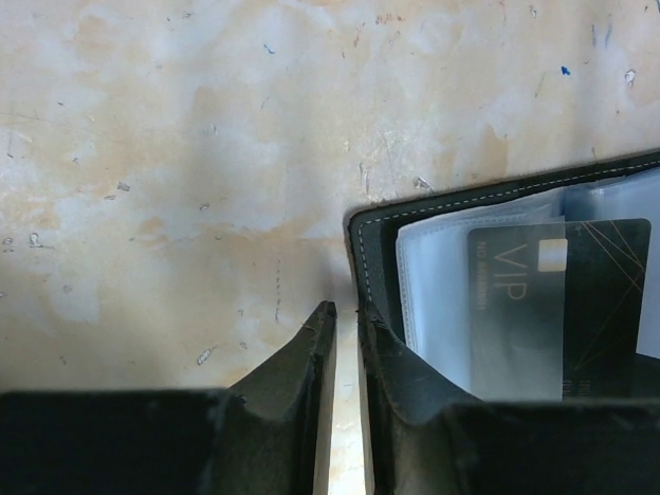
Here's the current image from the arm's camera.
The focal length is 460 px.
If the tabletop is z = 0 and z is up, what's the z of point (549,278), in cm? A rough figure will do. 2 cm
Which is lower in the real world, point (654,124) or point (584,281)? point (654,124)
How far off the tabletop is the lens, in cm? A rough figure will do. 14 cm
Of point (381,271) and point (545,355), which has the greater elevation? point (545,355)
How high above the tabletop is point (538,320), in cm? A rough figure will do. 2 cm
